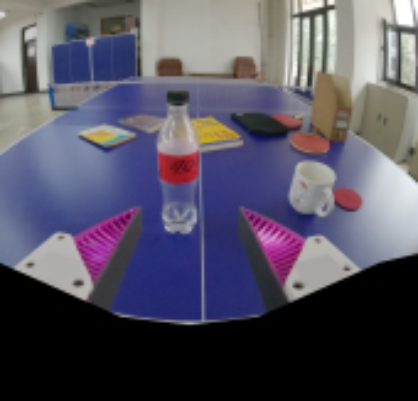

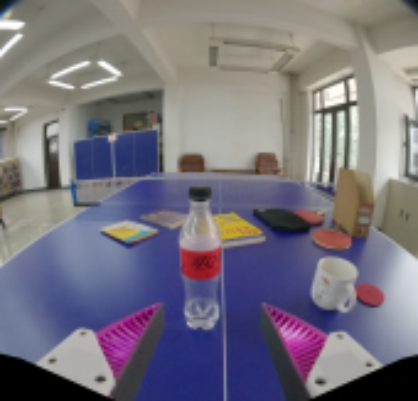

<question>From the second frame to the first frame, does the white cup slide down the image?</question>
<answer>no</answer>
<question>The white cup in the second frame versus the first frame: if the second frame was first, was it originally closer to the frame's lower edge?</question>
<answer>yes</answer>
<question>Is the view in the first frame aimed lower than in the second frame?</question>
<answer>yes</answer>
